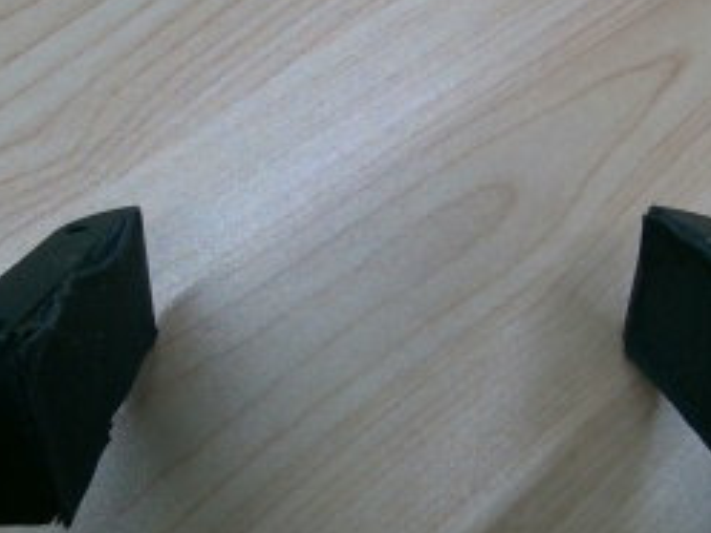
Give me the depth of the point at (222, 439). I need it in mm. 94mm.
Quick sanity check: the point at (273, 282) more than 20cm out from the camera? No.
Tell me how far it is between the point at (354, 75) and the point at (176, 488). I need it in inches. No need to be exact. 3in.
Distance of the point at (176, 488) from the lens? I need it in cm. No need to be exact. 9cm.
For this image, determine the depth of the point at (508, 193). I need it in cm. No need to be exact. 11cm.
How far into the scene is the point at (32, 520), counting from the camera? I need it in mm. 65mm.
